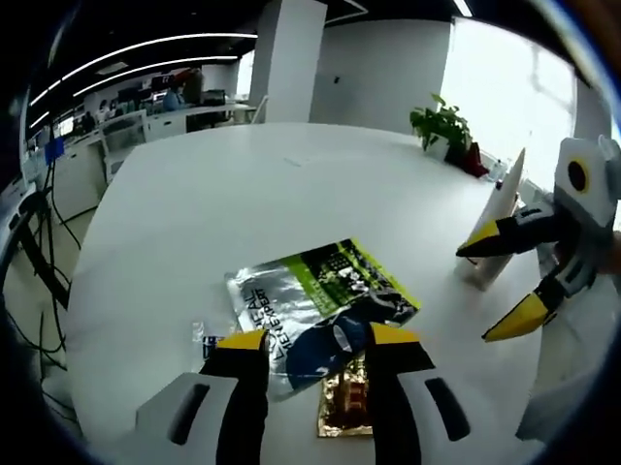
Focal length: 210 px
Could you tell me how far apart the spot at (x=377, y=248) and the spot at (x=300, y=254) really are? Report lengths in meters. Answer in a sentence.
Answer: The segment joining the spot at (x=377, y=248) and the spot at (x=300, y=254) has a length of 0.098 m.
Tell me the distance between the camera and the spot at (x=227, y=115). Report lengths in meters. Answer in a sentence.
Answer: In camera coordinates, the spot at (x=227, y=115) has a depth of 2.649 m.
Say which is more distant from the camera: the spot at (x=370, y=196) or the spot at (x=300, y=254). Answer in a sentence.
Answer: Of the spot at (x=370, y=196) and the spot at (x=300, y=254), the one sitting further away is the spot at (x=370, y=196).
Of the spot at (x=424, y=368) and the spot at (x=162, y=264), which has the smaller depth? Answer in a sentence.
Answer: Looking at the spot at (x=424, y=368) and the spot at (x=162, y=264), the camera sits closer to the spot at (x=424, y=368).
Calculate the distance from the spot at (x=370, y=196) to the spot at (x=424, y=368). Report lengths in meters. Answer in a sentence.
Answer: The straight-line distance between the spot at (x=370, y=196) and the spot at (x=424, y=368) is 0.333 m.
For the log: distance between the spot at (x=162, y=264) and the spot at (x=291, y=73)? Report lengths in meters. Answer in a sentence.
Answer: The 3D distance between the spot at (x=162, y=264) and the spot at (x=291, y=73) comes to 2.914 m.
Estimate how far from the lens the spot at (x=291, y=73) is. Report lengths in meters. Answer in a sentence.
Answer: The spot at (x=291, y=73) has a depth from the camera of 2.121 m.
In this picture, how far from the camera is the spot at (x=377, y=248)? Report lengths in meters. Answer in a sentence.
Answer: Relative to the camera, the spot at (x=377, y=248) sits at a depth of 0.247 m.
